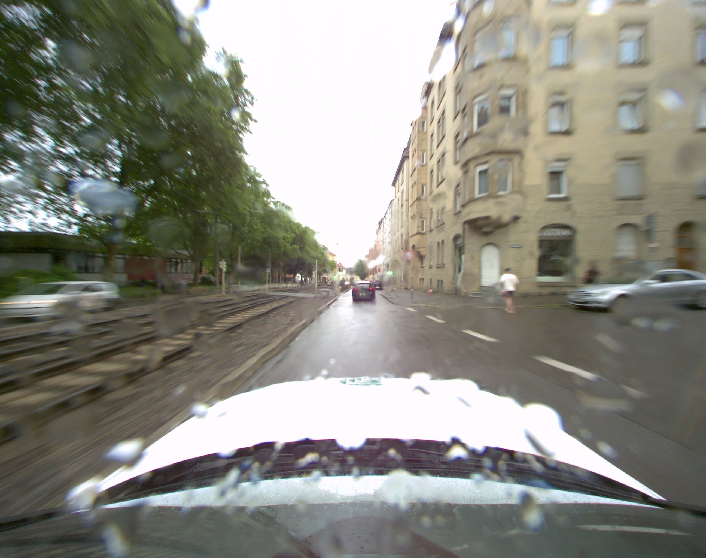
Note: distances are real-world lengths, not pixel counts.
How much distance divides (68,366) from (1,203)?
31463mm

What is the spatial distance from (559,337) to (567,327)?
1.49m

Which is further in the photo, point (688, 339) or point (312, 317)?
point (312, 317)

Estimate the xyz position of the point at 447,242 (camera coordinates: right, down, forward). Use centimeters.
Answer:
(671, -258, 1985)

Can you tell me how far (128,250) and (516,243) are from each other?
35.3 m

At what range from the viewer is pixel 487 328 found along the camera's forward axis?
7.66 metres

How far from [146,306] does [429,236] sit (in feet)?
70.9

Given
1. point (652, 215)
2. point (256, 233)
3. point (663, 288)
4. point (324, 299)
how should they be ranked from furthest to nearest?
1. point (256, 233)
2. point (324, 299)
3. point (652, 215)
4. point (663, 288)

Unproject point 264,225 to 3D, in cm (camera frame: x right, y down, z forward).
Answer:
(-1675, -923, 4757)

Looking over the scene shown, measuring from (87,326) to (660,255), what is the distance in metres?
24.8

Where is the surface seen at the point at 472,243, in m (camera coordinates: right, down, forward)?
(6.68, -1.98, 15.44)

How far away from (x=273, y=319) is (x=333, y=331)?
393cm

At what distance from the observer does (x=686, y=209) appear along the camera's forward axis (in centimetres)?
1342

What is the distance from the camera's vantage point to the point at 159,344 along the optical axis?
22.6 feet

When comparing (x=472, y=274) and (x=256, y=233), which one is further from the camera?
(x=256, y=233)

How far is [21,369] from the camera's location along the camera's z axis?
187 inches

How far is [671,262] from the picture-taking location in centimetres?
1350

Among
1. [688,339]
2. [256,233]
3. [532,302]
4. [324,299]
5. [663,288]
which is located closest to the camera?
[688,339]

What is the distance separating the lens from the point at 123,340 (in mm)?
6977

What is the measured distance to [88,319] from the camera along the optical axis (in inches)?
390

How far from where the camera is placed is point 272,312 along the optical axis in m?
13.0

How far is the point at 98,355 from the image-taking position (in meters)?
5.40

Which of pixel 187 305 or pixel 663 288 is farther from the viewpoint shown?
pixel 187 305
